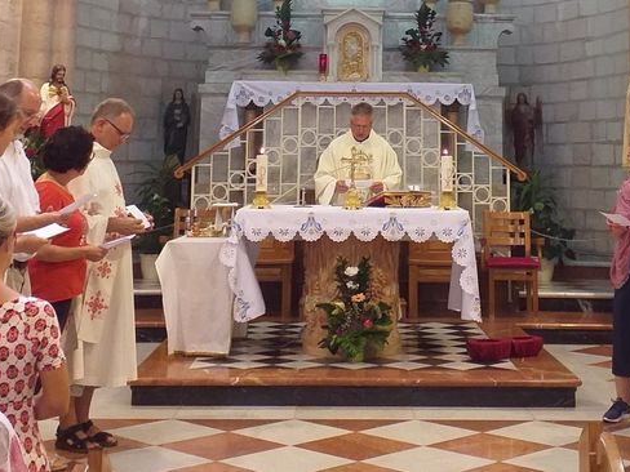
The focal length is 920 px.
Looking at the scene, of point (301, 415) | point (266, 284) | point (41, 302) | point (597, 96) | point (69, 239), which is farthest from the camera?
point (597, 96)

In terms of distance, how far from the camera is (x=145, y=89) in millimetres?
10900

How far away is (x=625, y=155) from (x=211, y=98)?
4.61 metres

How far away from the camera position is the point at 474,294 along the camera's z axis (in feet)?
17.0

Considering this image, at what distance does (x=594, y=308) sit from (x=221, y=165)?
3.99m

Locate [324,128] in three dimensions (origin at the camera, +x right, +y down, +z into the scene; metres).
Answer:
(0.11, -1.10, 9.33)

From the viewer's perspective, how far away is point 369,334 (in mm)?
5303

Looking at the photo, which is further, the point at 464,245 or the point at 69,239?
the point at 464,245

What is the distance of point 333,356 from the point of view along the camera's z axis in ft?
18.2

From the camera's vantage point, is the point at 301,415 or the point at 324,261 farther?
the point at 324,261

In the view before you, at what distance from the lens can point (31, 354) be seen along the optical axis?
198cm

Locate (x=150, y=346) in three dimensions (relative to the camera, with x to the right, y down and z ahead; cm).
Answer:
(-119, 80, 674)

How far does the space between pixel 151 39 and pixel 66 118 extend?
523cm

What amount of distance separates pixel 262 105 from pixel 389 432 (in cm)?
582

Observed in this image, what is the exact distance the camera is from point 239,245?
5.32 metres

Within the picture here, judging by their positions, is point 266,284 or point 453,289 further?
point 266,284

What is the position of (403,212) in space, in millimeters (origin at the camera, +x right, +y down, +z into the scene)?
(515, -138, 5280)

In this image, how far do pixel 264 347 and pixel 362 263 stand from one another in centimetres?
109

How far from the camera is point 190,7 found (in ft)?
37.7

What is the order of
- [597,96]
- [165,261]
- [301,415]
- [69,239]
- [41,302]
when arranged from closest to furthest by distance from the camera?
[41,302] < [69,239] < [301,415] < [165,261] < [597,96]

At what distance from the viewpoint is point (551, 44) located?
10914 millimetres

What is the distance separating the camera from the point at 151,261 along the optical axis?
8785mm

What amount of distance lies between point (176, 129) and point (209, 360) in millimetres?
5424
